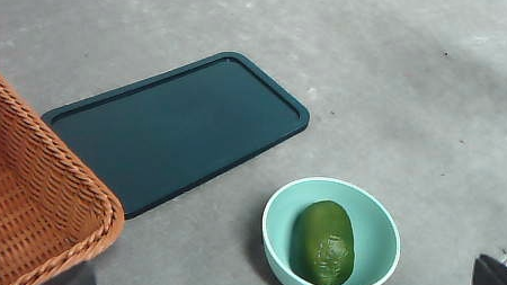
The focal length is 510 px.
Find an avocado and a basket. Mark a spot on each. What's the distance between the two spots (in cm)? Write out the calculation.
Avocado: at (323, 243), depth ≈ 44.0 cm
Basket: at (14, 217), depth ≈ 44.6 cm
Difference across the image ≈ 26.9 cm
Depth difference = 44.6 - 44.0 = 0.6 cm
Straight-line distance = √(difference across the image² + depth difference²) = √(26.9² + 0.6²) = 26.9 cm
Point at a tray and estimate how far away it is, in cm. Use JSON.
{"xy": [178, 130], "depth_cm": 56.8}
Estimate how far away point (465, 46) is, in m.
0.82
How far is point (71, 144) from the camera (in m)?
0.53
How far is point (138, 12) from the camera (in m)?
0.72
